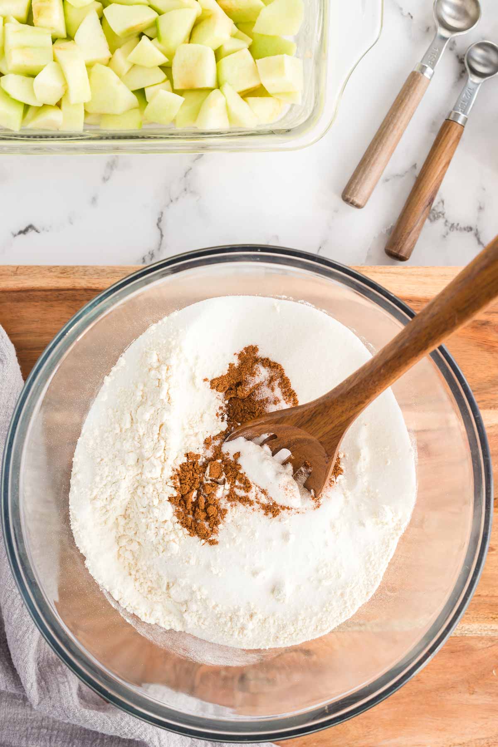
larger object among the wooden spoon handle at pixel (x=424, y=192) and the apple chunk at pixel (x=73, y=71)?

the wooden spoon handle

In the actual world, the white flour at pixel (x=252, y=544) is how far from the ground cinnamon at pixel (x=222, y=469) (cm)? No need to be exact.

about 4 cm

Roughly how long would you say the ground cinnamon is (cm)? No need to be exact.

about 10 cm

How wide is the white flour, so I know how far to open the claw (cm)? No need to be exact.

about 18 cm

